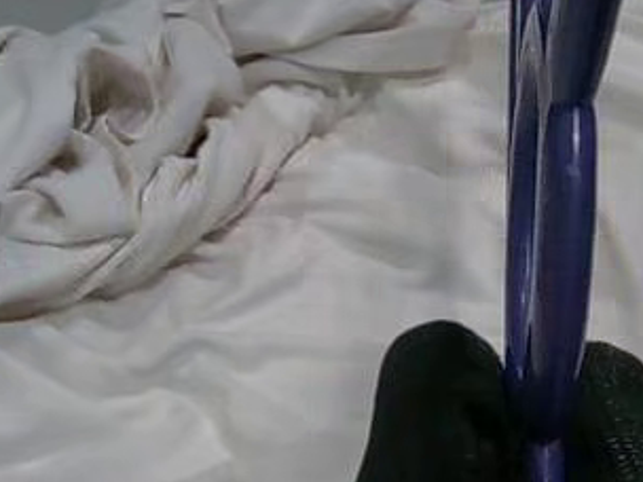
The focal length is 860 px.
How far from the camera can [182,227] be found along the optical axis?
0.284 m

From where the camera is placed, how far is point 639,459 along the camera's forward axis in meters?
0.066

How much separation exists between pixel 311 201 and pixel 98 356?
0.340 feet

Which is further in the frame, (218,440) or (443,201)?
(443,201)

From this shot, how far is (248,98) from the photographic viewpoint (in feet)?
1.145

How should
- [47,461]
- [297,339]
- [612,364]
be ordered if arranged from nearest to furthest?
1. [612,364]
2. [47,461]
3. [297,339]

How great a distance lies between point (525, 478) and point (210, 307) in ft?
0.686

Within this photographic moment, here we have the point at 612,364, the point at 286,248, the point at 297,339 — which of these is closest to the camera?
the point at 612,364

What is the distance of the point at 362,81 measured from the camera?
36.6cm

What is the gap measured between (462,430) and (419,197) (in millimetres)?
247

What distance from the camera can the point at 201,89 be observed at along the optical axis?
31.6 cm

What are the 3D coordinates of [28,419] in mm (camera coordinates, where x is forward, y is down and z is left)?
(231, 47, 75)

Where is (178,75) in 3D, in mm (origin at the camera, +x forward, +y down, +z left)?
(324, -59, 50)

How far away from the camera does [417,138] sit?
33.8 centimetres

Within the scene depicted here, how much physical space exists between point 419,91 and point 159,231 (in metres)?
0.132

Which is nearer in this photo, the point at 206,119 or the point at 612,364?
the point at 612,364

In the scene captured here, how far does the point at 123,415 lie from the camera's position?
231 millimetres

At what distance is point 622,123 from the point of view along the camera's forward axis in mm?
287

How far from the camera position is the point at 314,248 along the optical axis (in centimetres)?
29.8

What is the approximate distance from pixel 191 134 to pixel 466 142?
101 mm

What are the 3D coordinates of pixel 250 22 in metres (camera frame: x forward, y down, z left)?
(0.373, -0.091, 0.028)

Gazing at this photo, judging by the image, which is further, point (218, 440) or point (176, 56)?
point (176, 56)

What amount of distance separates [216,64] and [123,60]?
0.112 feet
